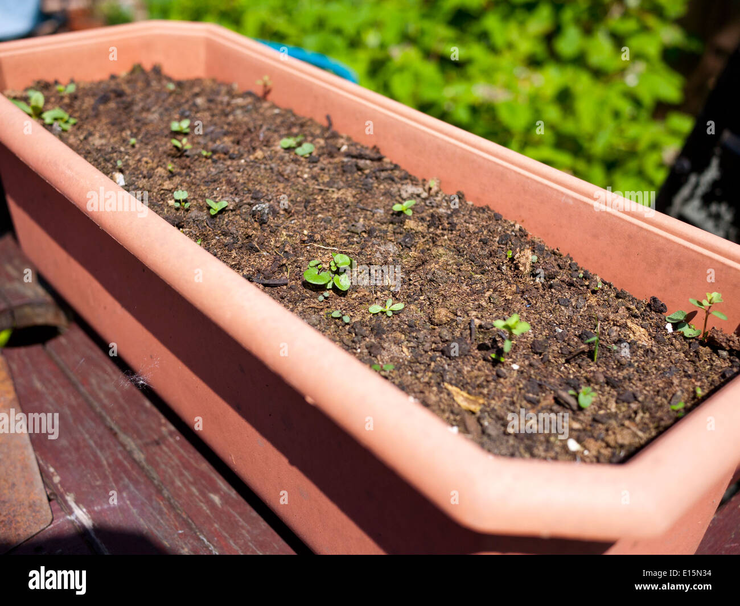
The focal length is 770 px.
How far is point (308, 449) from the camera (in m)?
0.438
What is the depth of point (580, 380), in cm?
47.2
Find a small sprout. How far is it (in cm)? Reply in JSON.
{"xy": [700, 305], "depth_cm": 48.9}
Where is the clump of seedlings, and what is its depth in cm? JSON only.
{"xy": [46, 115], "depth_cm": 65.8}
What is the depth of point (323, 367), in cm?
39.5
